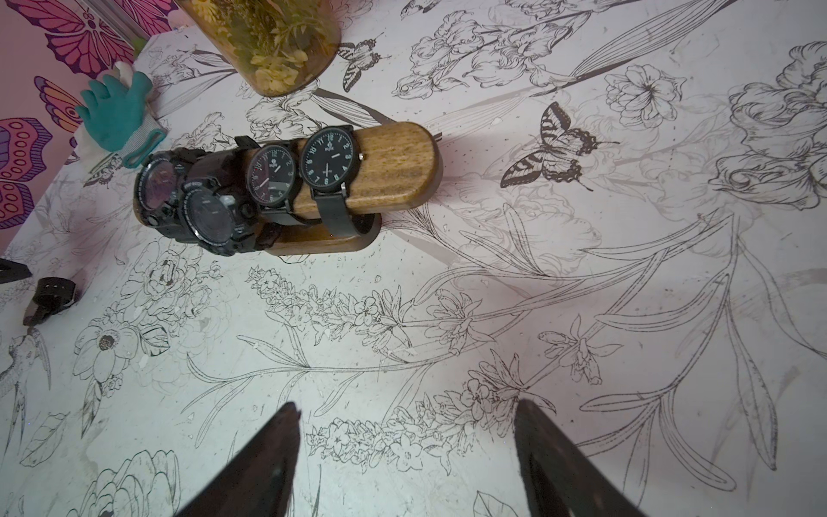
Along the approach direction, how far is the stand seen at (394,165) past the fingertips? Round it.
12 cm
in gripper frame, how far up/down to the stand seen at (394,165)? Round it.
up: 5 cm
